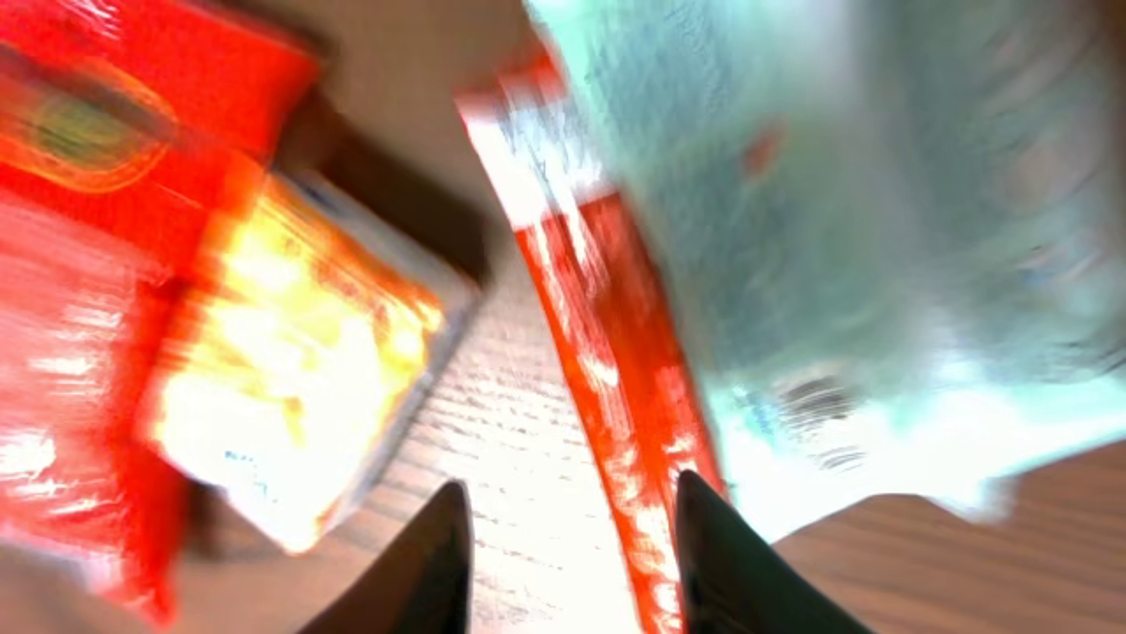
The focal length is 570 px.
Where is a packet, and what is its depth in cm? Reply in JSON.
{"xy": [322, 314], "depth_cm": 11.3}
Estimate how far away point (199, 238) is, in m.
0.12
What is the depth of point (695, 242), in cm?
10.8
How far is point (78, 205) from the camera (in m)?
0.12
